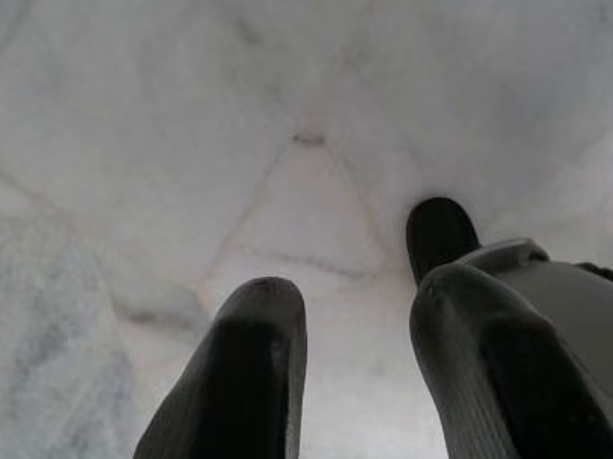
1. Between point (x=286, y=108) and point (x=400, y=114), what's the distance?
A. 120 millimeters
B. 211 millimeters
A.
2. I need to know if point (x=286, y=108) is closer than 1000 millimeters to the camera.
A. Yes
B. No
A.
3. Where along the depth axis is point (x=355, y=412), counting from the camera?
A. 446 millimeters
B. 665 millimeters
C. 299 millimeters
B.
